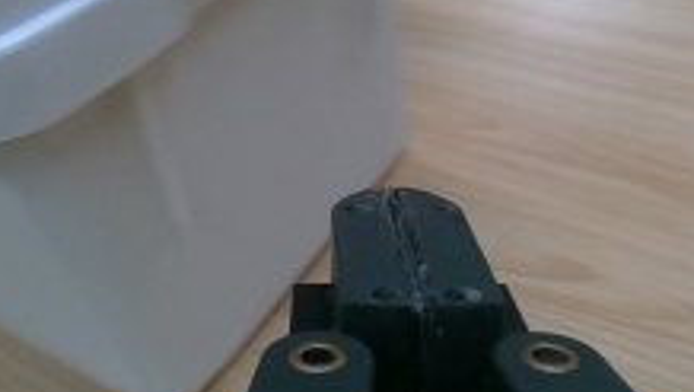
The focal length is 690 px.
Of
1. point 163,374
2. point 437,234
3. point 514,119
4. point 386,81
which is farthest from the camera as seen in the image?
point 514,119

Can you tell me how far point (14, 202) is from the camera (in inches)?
6.46

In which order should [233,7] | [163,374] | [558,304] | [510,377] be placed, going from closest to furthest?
1. [510,377]
2. [233,7]
3. [163,374]
4. [558,304]

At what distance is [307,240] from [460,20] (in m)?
0.186

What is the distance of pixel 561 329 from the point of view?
0.217 m

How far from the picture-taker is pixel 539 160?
0.281m

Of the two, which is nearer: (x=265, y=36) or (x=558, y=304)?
(x=265, y=36)

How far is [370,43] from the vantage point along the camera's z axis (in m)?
0.249

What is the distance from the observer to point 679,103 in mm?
293

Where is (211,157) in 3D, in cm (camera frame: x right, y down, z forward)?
(-3.8, -1.1, 19.3)

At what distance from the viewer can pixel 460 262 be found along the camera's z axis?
0.087 metres

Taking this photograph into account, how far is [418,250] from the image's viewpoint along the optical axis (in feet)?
0.300

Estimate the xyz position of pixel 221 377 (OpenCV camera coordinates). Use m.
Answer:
(-0.041, 0.059, 0.224)

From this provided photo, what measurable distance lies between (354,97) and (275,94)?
48 millimetres

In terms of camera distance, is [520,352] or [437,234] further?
[437,234]

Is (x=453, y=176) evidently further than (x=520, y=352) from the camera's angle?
Yes

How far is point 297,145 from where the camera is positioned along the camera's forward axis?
0.227 metres

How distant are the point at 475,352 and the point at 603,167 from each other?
0.213m

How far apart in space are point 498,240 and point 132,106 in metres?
0.142

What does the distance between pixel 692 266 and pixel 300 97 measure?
140 millimetres

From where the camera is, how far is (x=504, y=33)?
1.181ft

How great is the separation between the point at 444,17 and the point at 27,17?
28.4 centimetres

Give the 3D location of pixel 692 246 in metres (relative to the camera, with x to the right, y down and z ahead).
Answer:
(0.117, 0.017, 0.234)
